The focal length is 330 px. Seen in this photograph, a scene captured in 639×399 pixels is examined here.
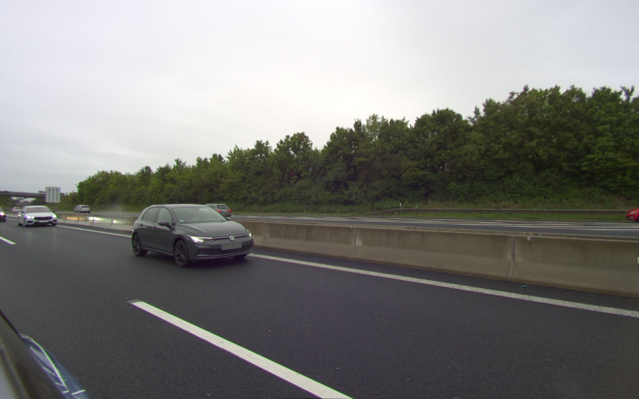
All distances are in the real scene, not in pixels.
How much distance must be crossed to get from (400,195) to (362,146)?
8.42 m

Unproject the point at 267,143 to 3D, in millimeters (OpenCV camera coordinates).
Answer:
(-8204, -9305, 58364)

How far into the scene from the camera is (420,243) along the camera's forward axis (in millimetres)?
7257

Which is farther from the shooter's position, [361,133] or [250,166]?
[250,166]

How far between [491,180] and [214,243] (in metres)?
34.1

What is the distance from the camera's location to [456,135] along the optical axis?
39.0m

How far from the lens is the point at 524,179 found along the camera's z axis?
108 feet

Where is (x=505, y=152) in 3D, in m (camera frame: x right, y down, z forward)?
(20.38, -4.74, 35.48)

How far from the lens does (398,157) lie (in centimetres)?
4173

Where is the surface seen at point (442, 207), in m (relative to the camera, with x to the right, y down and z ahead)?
(13.94, 0.94, 36.33)

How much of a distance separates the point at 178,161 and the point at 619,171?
72.6m

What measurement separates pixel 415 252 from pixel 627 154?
33755 millimetres

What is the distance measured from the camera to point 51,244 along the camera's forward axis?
1275 centimetres

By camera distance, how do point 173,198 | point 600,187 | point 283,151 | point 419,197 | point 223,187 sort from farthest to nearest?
1. point 173,198
2. point 223,187
3. point 283,151
4. point 419,197
5. point 600,187

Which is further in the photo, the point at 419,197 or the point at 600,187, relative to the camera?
the point at 419,197

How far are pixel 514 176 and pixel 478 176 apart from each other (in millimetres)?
4927

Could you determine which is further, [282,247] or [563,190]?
[563,190]

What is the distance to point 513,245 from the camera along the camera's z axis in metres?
6.06

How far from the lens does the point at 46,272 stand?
7.34 m

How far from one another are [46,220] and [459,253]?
92.3 feet

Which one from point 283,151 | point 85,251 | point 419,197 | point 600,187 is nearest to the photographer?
point 85,251

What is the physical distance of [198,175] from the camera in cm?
6201

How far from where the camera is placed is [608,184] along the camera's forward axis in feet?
97.2
